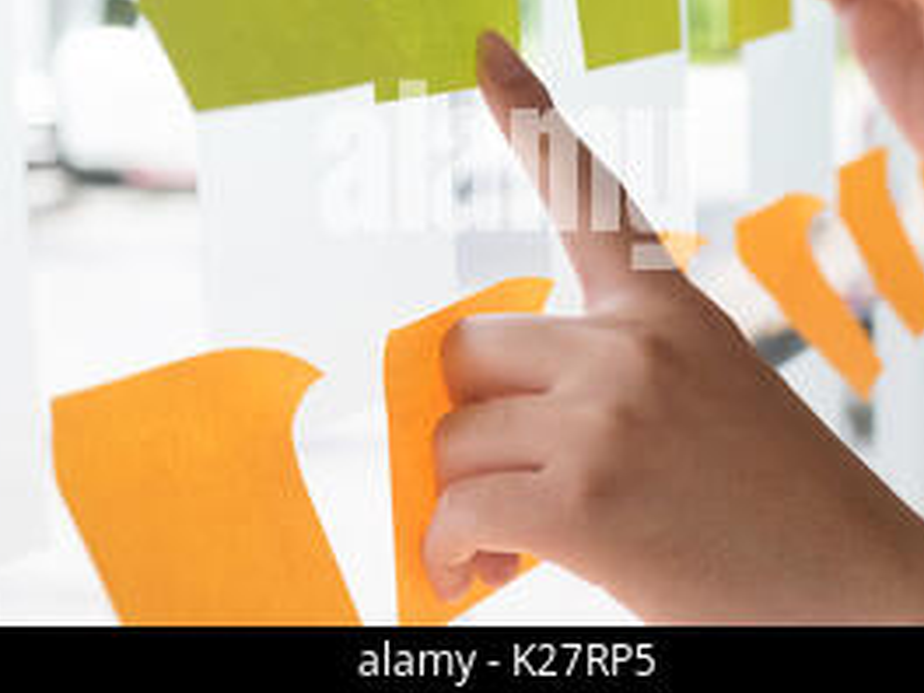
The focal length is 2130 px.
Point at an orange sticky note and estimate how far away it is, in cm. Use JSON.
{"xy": [418, 428], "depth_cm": 46.8}
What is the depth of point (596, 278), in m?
0.498
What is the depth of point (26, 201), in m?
0.382
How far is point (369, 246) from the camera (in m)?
0.458
